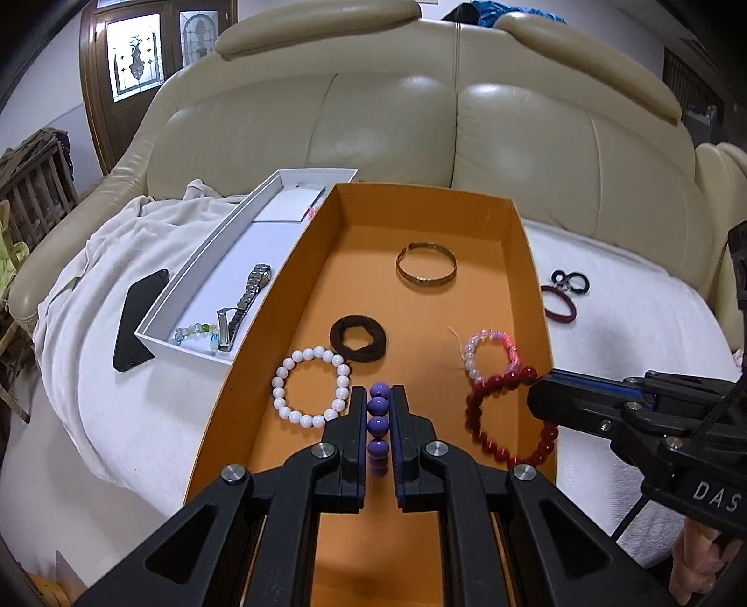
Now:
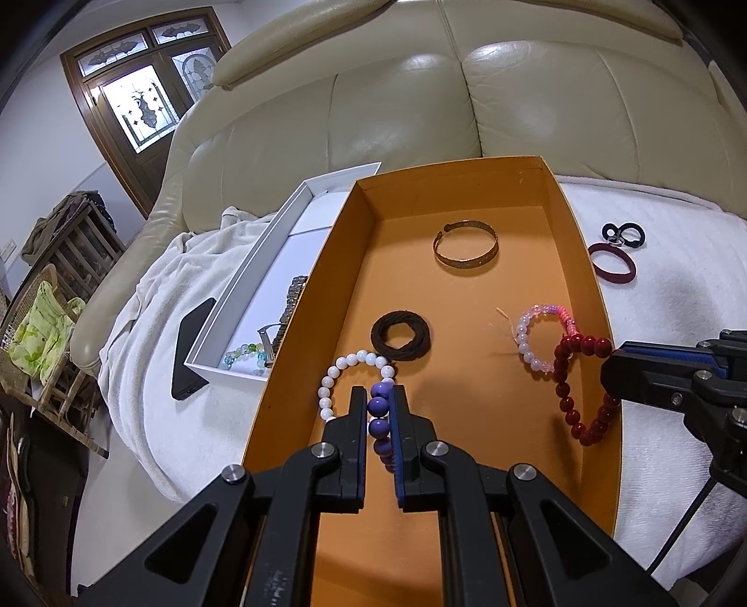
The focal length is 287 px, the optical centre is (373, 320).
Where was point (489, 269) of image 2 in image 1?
[446, 291]
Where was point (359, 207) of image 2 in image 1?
[332, 209]
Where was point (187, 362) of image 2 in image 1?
[138, 332]
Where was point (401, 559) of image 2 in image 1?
[350, 548]
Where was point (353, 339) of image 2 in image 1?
[309, 334]
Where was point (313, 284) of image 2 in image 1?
[282, 276]
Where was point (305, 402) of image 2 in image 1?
[260, 390]
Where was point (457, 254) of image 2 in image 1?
[418, 272]
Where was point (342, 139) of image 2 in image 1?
[325, 138]
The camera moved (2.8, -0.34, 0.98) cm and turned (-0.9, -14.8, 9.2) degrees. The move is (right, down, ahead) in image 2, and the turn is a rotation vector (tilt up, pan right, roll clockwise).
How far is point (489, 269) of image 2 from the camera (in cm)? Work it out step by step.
Same point in image 1: (446, 291)
Lens distortion: too large to triangulate
Depth ≈ 22.5 cm
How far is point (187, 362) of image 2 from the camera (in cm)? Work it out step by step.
Same point in image 1: (138, 332)
Lens distortion: too large to triangulate
Depth ≈ 23.6 cm
